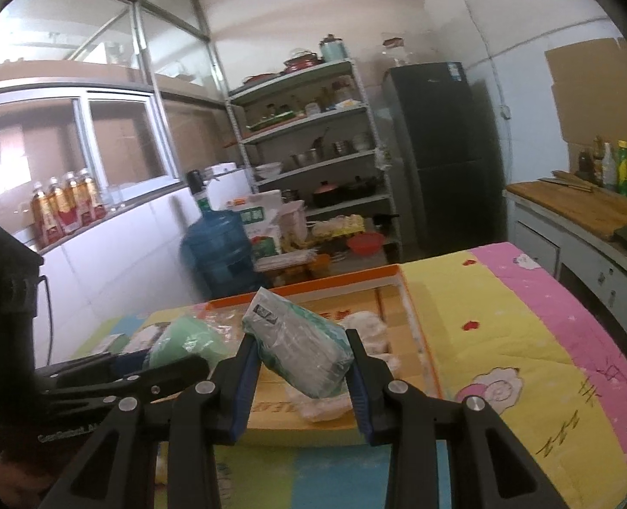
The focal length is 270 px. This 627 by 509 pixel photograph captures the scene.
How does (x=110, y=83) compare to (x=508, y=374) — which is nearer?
(x=508, y=374)

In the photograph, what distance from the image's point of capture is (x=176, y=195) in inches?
41.77

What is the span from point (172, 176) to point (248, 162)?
779 mm

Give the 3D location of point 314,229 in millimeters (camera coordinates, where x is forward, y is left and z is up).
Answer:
(1471, -5, 139)

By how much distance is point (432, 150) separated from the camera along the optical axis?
1546 mm

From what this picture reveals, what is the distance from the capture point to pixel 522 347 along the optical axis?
0.593 feet

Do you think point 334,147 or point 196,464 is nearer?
point 196,464

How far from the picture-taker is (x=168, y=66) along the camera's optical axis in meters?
1.422

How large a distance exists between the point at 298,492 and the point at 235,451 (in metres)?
0.071

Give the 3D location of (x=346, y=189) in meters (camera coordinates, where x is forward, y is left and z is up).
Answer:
(1.968, -0.250, 0.495)

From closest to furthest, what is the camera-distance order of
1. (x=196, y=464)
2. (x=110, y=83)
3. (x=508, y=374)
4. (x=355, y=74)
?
1. (x=196, y=464)
2. (x=508, y=374)
3. (x=110, y=83)
4. (x=355, y=74)

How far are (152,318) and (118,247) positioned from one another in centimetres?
39.5

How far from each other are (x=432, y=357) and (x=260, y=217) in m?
1.300

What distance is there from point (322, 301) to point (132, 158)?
1139mm

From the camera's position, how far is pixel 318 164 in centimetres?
187.5

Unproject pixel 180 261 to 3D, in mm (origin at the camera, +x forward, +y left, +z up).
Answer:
(1004, 553, -24)

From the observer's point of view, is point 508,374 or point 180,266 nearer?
point 508,374

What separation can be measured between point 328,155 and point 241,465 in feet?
7.014

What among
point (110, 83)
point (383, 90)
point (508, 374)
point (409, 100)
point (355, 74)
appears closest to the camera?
point (508, 374)

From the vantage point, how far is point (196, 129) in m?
1.603

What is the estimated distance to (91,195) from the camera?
23.51 inches

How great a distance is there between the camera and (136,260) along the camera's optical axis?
770 millimetres

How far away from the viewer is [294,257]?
1066 millimetres
